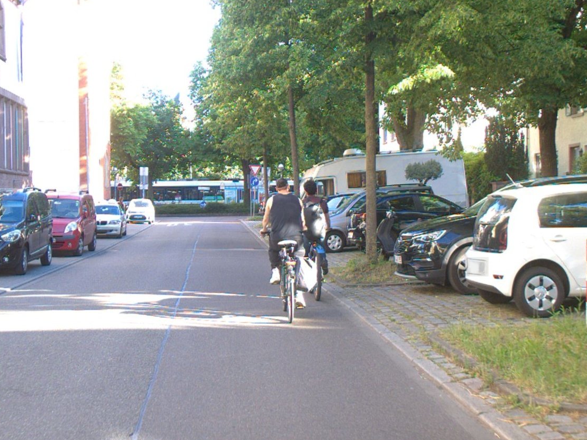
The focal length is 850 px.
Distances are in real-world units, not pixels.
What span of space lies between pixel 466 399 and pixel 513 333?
87.2 inches

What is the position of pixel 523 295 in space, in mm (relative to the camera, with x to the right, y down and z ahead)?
(2690, 844, 10209)

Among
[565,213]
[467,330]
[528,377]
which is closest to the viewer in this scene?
[528,377]

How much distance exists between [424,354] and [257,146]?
34.0 meters

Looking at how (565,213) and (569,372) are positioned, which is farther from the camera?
(565,213)

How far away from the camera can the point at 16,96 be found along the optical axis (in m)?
32.3

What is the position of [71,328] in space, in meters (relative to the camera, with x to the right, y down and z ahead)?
(-2.62, 1.22, 9.94)

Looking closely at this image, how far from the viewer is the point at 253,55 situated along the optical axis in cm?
2759

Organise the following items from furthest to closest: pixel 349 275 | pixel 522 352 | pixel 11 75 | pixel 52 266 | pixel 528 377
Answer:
pixel 11 75 → pixel 52 266 → pixel 349 275 → pixel 522 352 → pixel 528 377

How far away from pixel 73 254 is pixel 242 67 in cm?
790

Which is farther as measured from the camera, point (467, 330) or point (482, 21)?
point (482, 21)

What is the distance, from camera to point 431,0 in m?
16.5

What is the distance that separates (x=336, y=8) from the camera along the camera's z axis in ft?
49.8

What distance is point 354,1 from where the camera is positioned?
17554 millimetres

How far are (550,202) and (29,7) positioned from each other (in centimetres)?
2709

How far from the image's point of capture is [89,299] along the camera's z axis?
12.8m

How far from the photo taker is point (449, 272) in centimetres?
1291

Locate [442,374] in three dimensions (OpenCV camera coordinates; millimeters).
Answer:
(1285, 1275, 7526)

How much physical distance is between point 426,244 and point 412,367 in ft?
16.2

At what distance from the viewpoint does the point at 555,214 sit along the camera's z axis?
33.0ft

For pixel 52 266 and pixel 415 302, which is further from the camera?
pixel 52 266

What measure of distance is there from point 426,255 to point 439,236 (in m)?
0.34

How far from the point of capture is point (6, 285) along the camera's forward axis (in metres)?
15.7
